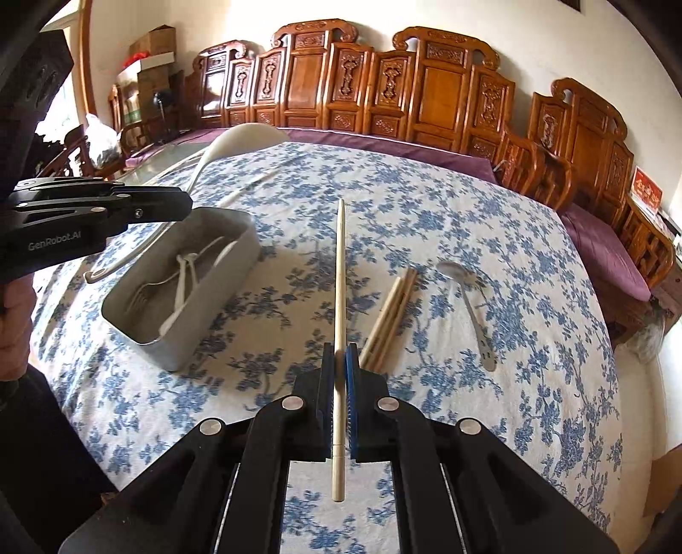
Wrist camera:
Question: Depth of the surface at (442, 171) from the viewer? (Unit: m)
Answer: 0.561m

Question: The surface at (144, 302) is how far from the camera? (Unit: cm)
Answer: 26.3cm

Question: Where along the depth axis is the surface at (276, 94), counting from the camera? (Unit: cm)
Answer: 114.7cm

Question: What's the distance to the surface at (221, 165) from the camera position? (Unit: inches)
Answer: 22.2in

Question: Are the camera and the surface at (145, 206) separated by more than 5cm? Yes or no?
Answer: yes

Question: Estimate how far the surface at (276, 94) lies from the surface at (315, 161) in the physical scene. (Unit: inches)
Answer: 40.6in

